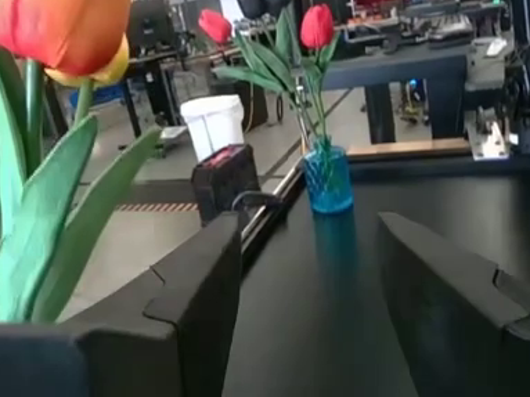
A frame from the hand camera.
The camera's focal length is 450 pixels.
Question: gap between jaw tips and the red tulip at (316, 35)?
Answer: ~38.8cm

